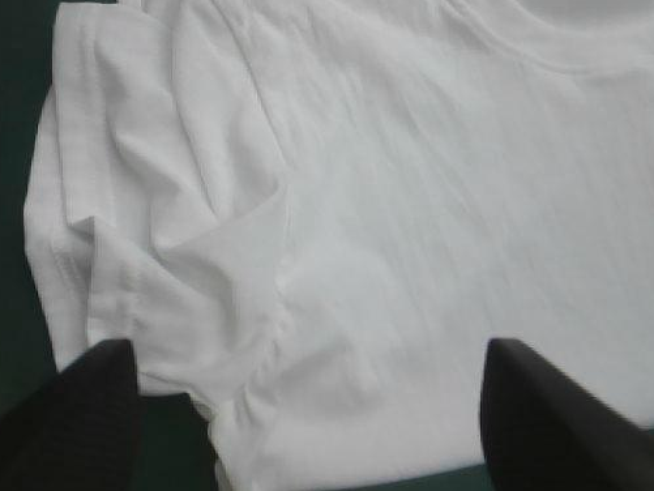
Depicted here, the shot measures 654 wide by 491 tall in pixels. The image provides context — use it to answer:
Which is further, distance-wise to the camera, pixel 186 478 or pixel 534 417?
pixel 186 478

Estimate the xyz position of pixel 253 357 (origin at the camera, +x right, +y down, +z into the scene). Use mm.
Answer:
(-30, 45, 264)

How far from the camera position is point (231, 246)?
26.0 cm

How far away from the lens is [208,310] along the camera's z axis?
26.2cm

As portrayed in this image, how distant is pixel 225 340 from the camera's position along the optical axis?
263mm

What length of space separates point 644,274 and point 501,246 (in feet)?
0.232

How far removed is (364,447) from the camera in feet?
0.896

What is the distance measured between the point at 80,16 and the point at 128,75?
3.3 centimetres

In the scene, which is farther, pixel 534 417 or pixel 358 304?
pixel 358 304

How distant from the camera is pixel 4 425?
0.086 metres

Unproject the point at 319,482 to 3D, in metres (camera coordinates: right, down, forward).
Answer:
(-0.003, 0.096, 0.267)

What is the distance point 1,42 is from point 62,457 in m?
0.245

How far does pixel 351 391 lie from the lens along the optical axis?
0.275 m

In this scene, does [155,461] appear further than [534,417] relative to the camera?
Yes

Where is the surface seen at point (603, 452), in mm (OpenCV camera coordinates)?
(34, 25, 82)

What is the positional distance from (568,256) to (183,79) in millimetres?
193

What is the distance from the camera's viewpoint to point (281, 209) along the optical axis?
27.2 centimetres

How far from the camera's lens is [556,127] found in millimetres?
314

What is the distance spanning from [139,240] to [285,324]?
71 millimetres

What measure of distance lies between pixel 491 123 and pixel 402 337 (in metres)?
0.111

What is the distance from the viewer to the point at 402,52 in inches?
11.92
